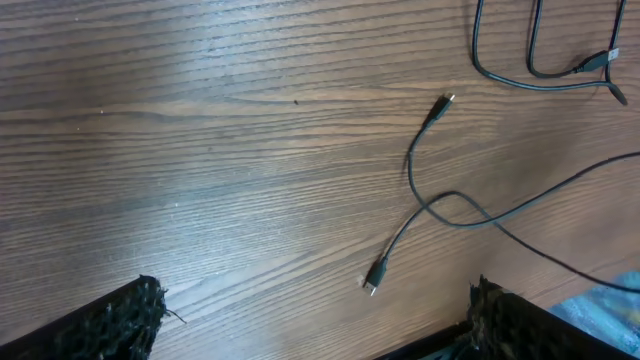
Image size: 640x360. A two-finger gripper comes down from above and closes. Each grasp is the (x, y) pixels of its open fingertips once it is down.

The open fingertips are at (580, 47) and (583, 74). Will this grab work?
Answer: Yes

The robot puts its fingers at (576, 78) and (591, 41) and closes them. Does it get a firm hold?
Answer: Yes

